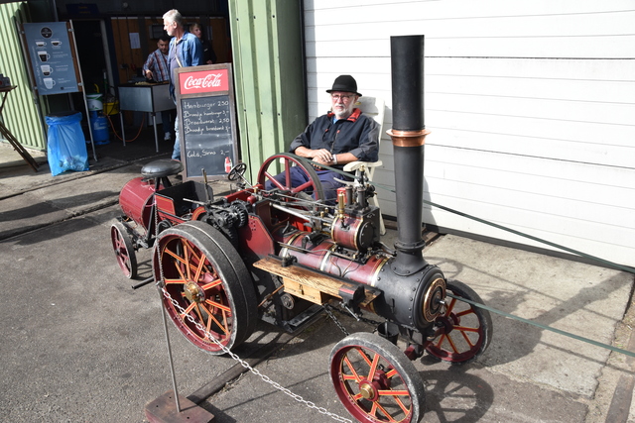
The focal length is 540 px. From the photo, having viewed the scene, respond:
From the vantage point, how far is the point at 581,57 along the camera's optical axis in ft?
13.9

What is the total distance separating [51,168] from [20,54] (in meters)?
2.14

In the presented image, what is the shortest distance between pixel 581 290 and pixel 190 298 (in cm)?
298

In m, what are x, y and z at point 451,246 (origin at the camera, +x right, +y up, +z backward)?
(1.28, -0.33, -5.08)

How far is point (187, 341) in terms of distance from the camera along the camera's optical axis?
12.4ft

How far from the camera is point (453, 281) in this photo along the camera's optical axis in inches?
127

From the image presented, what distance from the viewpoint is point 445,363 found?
3.42 meters

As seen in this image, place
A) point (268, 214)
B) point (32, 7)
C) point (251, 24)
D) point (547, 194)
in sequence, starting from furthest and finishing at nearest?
point (32, 7)
point (251, 24)
point (547, 194)
point (268, 214)

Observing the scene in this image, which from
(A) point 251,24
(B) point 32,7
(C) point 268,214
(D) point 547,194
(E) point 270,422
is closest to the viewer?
(E) point 270,422

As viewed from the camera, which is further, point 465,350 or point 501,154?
point 501,154

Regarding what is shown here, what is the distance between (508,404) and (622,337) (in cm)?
116

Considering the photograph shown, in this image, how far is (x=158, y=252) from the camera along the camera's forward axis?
12.0ft

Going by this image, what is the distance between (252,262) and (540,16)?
121 inches

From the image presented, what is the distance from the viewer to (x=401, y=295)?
2830mm

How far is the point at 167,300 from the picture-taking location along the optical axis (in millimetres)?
3834

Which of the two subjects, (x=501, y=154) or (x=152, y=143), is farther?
(x=152, y=143)

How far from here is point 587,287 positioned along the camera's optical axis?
166 inches

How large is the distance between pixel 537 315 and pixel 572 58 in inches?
81.5

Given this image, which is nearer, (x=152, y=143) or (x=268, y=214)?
(x=268, y=214)

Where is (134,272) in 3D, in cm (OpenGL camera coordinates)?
(-159, -53, -465)

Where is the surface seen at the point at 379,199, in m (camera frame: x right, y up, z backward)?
(0.67, 0.13, -5.82)

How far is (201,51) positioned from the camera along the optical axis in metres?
6.73

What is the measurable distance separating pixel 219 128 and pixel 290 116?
820 mm
